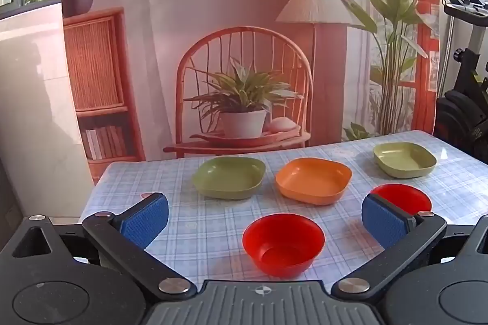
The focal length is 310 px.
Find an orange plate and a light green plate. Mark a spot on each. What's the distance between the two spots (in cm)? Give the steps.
Orange plate: at (309, 179), depth ≈ 65.0 cm
Light green plate: at (401, 160), depth ≈ 71.3 cm
Gap across the image ≈ 25.3 cm
Depth gap = 71.3 - 65.0 = 6.3 cm
Distance = √(gap across the image² + depth gap²) = √(25.3² + 6.3²) = 26.1 cm
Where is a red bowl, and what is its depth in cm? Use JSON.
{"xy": [281, 244], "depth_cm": 45.7}
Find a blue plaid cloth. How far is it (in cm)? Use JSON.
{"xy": [200, 242], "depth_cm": 47.7}
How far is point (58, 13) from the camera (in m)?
0.968
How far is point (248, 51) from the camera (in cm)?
86.5
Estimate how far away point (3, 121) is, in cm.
105.3
